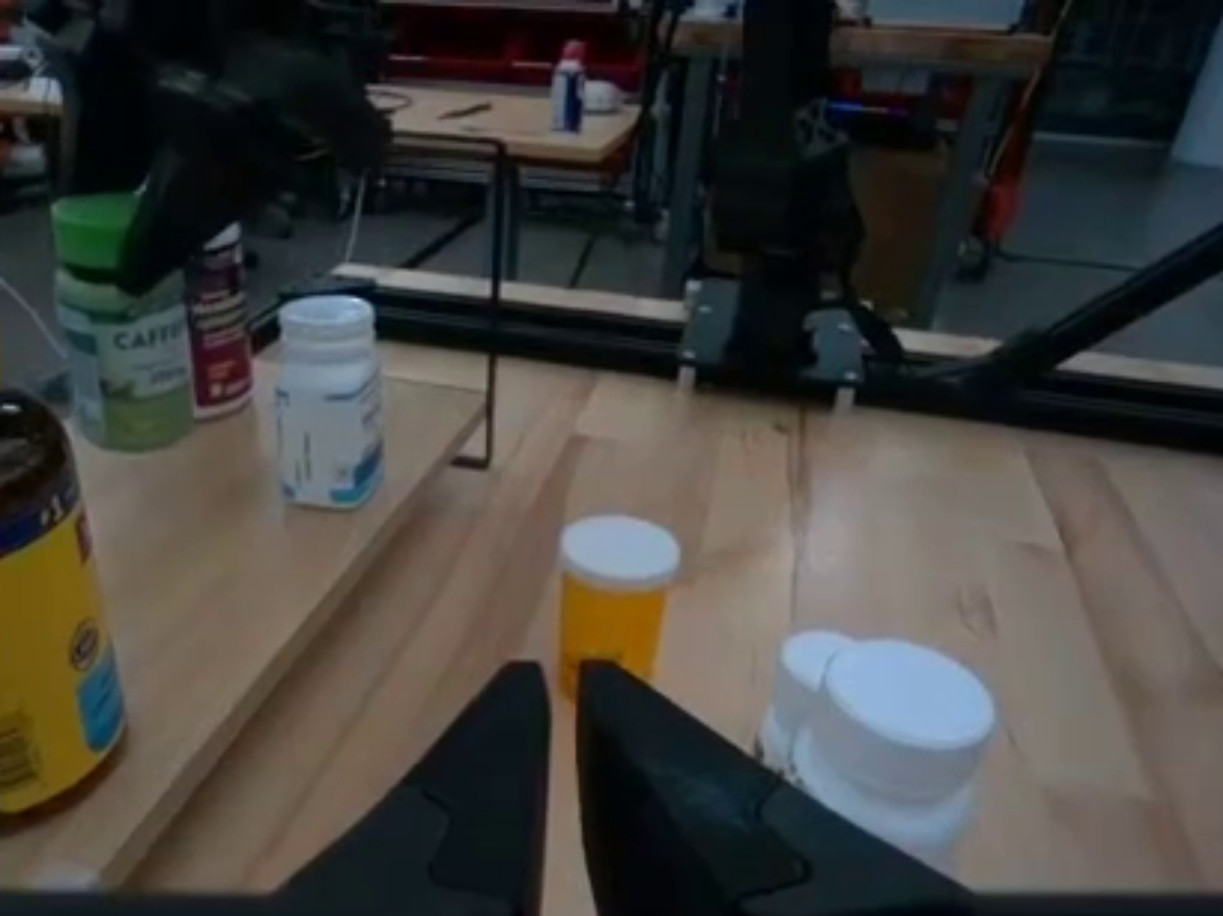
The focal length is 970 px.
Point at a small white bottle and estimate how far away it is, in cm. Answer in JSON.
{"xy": [887, 750], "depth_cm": 24.5}
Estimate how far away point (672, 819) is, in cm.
7.2
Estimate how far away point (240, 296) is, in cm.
48.9
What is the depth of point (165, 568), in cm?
38.5
